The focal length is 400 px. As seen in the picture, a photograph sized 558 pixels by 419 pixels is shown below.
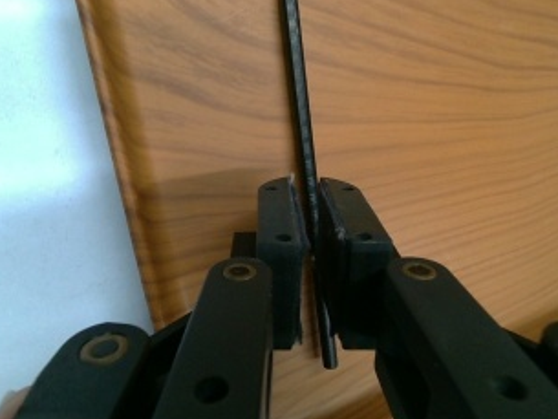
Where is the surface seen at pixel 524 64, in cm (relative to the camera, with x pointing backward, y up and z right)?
(-16.0, 5.9, 9.9)

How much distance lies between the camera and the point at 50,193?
0.100 metres

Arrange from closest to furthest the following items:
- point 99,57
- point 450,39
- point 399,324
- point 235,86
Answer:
point 399,324, point 99,57, point 235,86, point 450,39

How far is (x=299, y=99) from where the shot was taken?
0.121 m

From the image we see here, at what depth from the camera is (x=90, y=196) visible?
0.103 m

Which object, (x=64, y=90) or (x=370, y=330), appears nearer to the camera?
(x=370, y=330)

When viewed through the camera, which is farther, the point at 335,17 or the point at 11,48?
the point at 335,17

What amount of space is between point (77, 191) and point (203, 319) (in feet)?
0.202

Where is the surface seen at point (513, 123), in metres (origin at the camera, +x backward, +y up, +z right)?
(-0.157, 0.034, 0.093)

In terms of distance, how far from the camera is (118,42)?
0.344ft

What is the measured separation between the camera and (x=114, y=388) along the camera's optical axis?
52mm

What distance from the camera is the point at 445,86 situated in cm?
14.5

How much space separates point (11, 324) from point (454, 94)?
15.6 centimetres

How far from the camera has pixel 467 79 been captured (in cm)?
14.9

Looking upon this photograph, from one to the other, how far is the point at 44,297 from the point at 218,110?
0.219 feet

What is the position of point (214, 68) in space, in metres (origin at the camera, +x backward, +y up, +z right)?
(-0.114, 0.040, -0.018)

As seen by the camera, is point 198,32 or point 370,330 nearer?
point 370,330

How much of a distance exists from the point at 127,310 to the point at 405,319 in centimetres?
7.4

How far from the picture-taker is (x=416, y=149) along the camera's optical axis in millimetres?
139

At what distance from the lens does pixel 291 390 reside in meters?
0.119

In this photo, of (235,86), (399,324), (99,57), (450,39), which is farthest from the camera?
(450,39)

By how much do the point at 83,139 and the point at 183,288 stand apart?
0.154ft
